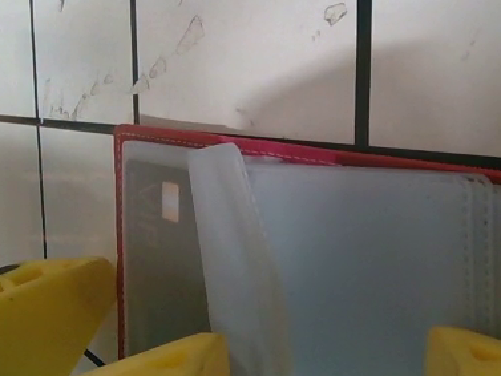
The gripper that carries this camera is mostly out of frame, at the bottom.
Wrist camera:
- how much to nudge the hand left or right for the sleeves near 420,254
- 1.8 cm to the right, more or less.
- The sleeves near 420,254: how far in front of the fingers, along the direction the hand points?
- Approx. 1.3 cm.
